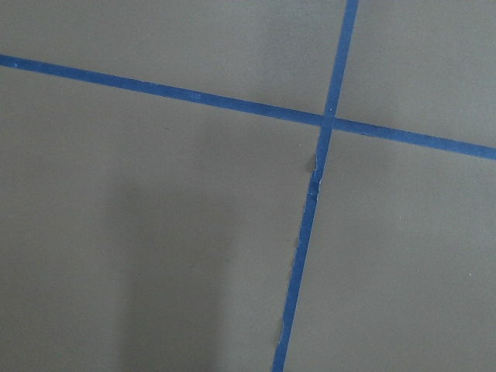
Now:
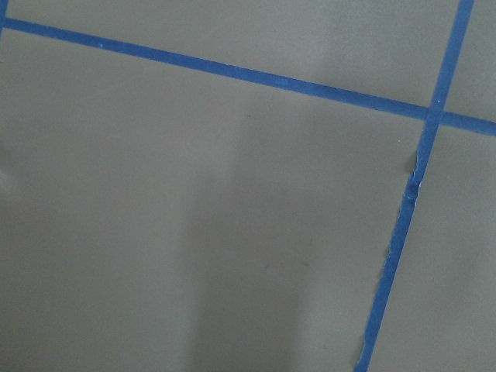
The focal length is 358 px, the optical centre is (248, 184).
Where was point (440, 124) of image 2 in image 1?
[333, 129]
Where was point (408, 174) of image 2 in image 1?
[309, 174]
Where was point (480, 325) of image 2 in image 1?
[376, 297]
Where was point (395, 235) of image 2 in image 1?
[302, 227]
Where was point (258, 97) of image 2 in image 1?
[174, 110]
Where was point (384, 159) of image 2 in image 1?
[288, 161]
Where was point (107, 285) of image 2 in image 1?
[37, 300]
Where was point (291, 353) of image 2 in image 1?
[219, 342]
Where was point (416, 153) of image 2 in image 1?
[315, 155]
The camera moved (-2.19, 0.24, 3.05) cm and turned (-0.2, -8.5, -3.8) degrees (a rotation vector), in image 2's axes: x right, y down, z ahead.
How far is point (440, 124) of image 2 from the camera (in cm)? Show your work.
In image 1: (333, 129)
Lens distortion: small
Without the rotation = (333, 129) rotated by (0.2, 8.5, 3.8) degrees = (395, 133)
Disparity in x = 395 - 440 = -45 px
Pixels from centre = 395 - 248 = 147 px
Depth = (focal length · move right - pixels from centre · move ahead) / disparity = (358 · (-2.19) - 147 · 3.05) / (-45) = (-784.02 - 448.35) / (-45) = -1232.37 / (-45) = 27.4 cm
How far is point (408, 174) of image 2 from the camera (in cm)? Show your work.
In image 1: (309, 174)
Lens distortion: small
Without the rotation = (309, 174) rotated by (0.2, 8.5, 3.8) degrees = (366, 178)
Disparity in x = 366 - 408 = -42 px
Pixels from centre = 366 - 248 = 118 px
Depth = (focal length · move right - pixels from centre · move ahead) / disparity = (358 · (-2.19) - 118 · 3.05) / (-42) = (-784.02 - 359.9) / (-42) = -1143.92 / (-42) = 27.2 cm
